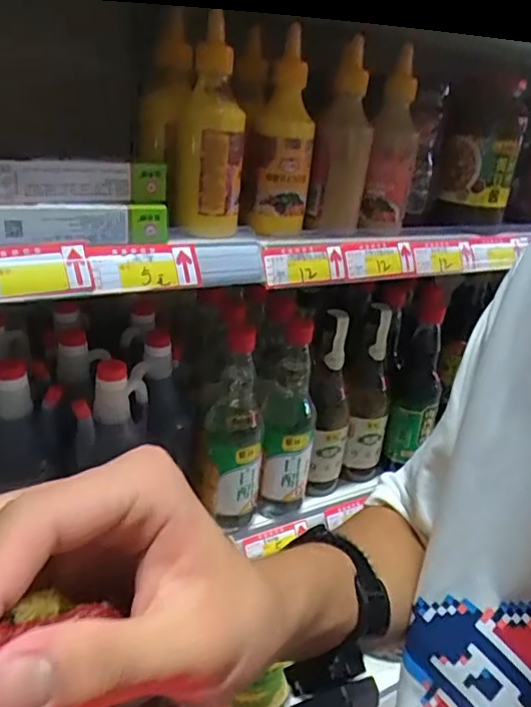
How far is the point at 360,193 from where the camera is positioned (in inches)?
22.75

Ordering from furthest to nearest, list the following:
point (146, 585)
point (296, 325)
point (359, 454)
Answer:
point (359, 454) → point (296, 325) → point (146, 585)

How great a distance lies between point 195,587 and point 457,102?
0.61 m

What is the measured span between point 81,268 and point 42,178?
70 mm

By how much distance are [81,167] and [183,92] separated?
6.92 inches

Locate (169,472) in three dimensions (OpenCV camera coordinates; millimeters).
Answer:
(-34, 42, 200)

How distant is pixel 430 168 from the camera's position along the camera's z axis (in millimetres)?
645

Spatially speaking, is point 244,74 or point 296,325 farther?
point 296,325

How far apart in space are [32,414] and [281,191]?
315 millimetres

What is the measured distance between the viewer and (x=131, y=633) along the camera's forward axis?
164 millimetres

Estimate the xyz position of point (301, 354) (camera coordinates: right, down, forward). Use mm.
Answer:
(41, 1, 653)

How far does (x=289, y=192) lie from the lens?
20.89 inches

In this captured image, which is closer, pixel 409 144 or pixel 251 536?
pixel 409 144

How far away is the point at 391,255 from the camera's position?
0.58 m

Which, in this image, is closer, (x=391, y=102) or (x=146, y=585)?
(x=146, y=585)

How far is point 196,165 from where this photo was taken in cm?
51.2

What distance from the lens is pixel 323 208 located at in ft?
1.87

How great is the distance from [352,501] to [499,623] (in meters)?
0.42

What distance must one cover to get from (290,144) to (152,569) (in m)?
0.42

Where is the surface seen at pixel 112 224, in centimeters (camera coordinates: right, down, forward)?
(-12.1, -10.2, 44.6)

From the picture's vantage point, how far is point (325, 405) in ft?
2.34

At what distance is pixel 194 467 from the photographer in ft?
2.29

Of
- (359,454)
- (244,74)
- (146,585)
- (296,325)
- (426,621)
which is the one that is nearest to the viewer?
(146,585)
